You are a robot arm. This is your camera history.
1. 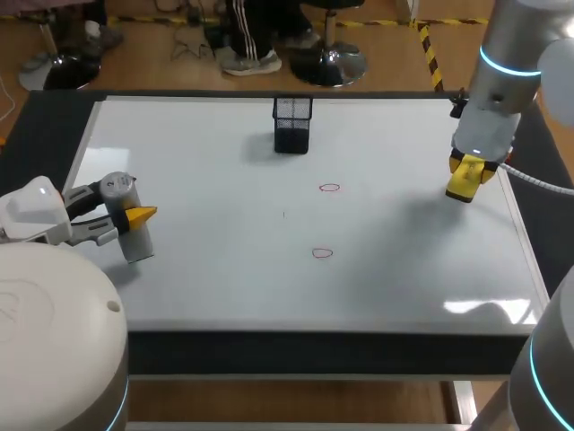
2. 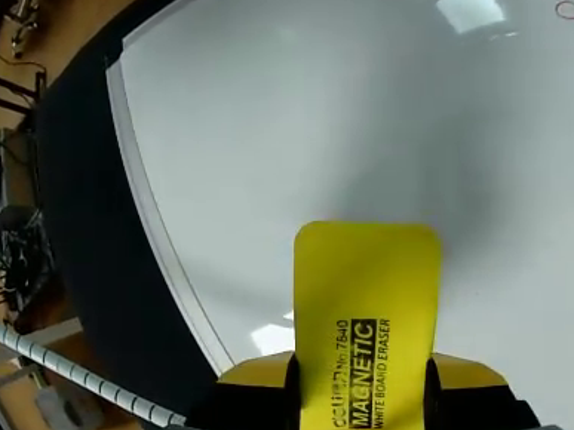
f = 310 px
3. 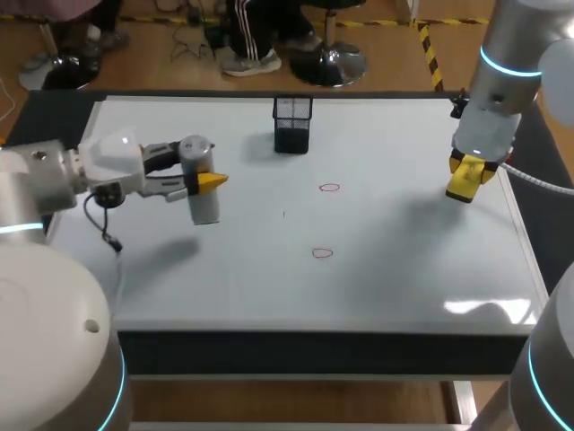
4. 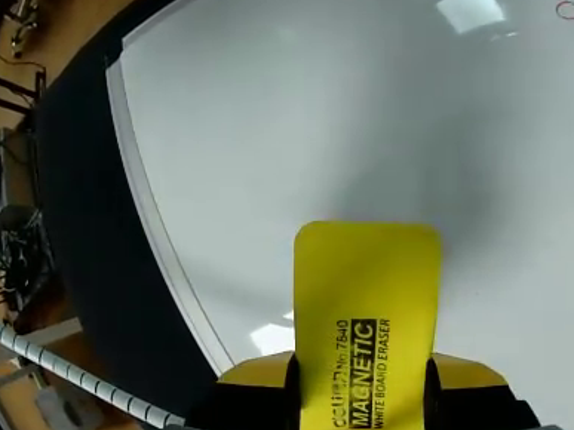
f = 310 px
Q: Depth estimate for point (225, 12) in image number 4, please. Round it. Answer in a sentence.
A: The range from the camera to point (225, 12) in image number 4 is 20 centimeters.
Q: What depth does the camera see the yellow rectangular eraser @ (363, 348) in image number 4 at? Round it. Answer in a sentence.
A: The yellow rectangular eraser @ (363, 348) in image number 4 appears at a camera distance of 9 centimeters.
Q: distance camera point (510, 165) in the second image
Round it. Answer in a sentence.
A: Measured from the camera, point (510, 165) in the second image is 15 centimeters away.
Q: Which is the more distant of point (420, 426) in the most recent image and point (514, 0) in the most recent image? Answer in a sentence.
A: Between point (420, 426) in the most recent image and point (514, 0) in the most recent image, the more distant from the lens is point (514, 0) in the most recent image.
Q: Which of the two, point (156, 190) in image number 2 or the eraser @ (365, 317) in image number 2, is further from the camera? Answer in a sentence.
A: Of point (156, 190) in image number 2 and the eraser @ (365, 317) in image number 2, the one sitting further away is point (156, 190) in image number 2.
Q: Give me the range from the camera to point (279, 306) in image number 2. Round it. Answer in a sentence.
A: Seen from the camera, point (279, 306) in image number 2 lies at a depth of 19 centimeters.
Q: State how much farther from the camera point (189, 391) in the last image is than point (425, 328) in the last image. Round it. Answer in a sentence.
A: Compared with point (425, 328) in the last image, point (189, 391) in the last image is farther from the lens by 12 centimeters.
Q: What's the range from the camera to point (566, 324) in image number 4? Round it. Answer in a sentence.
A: The range from the camera to point (566, 324) in image number 4 is 14 centimeters.
